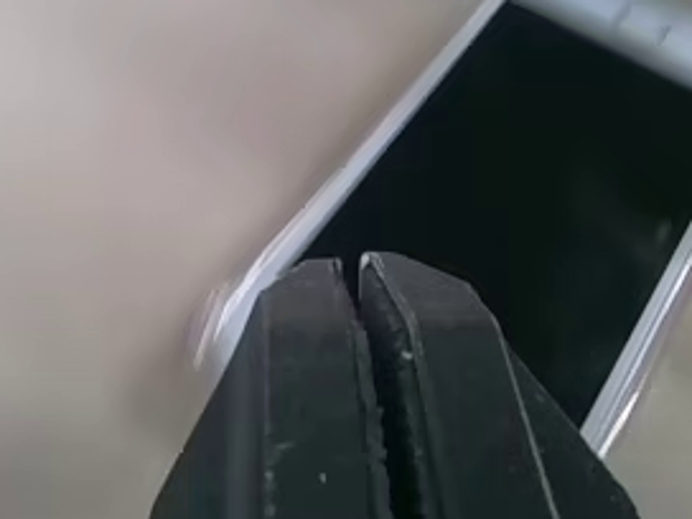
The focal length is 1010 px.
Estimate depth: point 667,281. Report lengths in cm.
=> roughly 17.2 cm
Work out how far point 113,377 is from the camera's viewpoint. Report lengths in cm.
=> roughly 14.7 cm
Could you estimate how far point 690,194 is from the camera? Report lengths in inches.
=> roughly 7.3 in
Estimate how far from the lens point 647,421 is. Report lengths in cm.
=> roughly 15.7 cm
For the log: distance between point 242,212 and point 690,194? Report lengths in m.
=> roughly 0.081 m
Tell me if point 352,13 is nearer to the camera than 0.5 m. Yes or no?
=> yes
